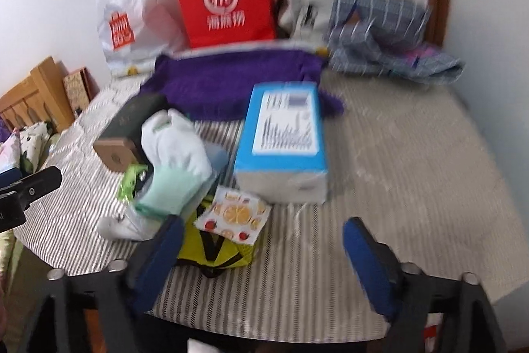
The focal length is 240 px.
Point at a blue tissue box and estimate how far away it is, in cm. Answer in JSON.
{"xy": [280, 162], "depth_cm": 22.2}
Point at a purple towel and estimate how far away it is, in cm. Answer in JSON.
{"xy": [208, 87], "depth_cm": 44.7}
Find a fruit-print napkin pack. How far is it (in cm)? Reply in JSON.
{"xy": [238, 215], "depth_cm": 21.8}
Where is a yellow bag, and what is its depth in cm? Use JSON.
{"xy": [215, 253], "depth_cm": 20.7}
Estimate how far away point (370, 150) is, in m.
0.301
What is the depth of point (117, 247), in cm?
23.3
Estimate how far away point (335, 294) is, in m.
0.186
